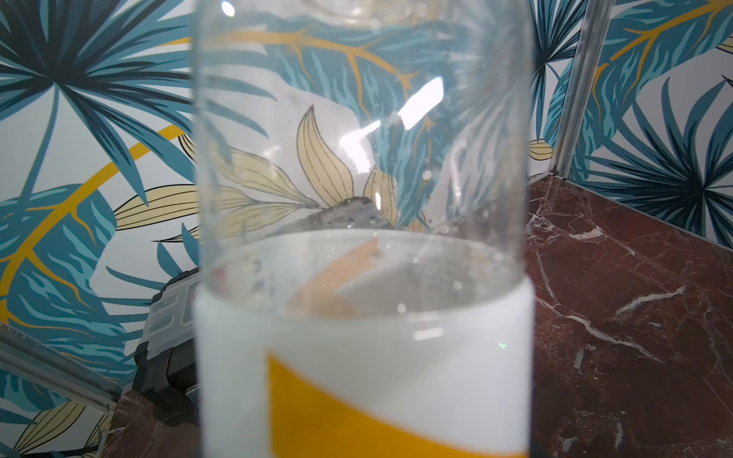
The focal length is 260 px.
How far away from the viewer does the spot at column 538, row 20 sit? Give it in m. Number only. 0.519
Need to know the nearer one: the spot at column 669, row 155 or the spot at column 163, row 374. spot at column 163, row 374
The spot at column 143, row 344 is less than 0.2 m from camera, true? no
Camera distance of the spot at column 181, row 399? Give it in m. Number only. 0.330
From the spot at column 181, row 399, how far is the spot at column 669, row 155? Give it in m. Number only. 0.954
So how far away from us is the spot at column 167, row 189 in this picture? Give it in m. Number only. 0.405
